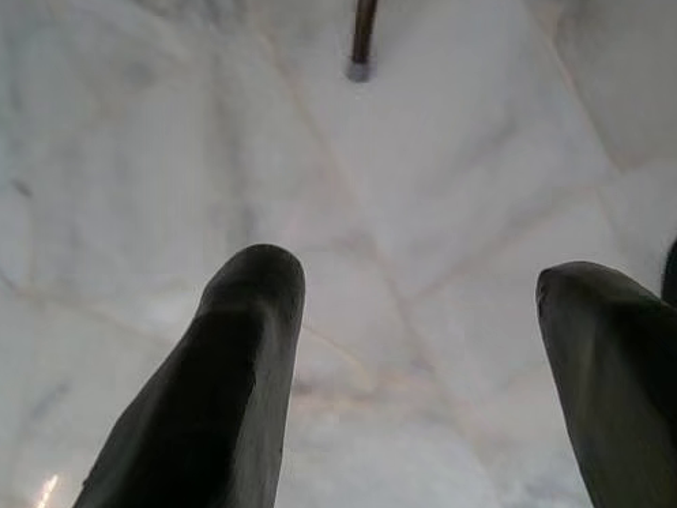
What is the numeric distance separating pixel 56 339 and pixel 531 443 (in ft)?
2.239

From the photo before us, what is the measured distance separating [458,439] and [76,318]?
1.858 feet

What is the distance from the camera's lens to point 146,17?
736 millimetres

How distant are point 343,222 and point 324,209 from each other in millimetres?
29

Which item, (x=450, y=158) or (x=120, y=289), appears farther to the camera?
(x=120, y=289)

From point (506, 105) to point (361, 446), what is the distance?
44.4cm

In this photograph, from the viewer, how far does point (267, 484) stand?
74 mm

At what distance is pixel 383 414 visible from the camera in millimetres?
676

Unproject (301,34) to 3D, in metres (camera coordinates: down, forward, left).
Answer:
(-0.261, 0.658, 0.043)

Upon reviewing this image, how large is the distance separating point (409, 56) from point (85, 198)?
1.655 feet

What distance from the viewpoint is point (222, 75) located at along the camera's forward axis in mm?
697

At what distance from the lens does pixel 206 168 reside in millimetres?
719

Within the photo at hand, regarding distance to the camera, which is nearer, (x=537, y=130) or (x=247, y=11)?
(x=537, y=130)

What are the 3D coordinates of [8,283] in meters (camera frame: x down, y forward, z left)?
(0.045, 0.875, 0.499)

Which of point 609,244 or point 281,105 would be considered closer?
point 609,244

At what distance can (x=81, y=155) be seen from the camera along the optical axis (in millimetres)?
820

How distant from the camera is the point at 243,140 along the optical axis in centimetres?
69.7

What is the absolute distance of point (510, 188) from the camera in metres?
0.610

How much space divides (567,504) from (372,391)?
0.862 feet

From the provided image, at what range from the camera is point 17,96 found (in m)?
0.872

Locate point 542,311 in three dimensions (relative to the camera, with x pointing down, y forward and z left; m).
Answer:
(0.011, 0.101, -0.038)

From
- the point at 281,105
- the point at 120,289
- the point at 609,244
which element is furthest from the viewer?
the point at 120,289

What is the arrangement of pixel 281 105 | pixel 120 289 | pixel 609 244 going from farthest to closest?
pixel 120 289 → pixel 281 105 → pixel 609 244
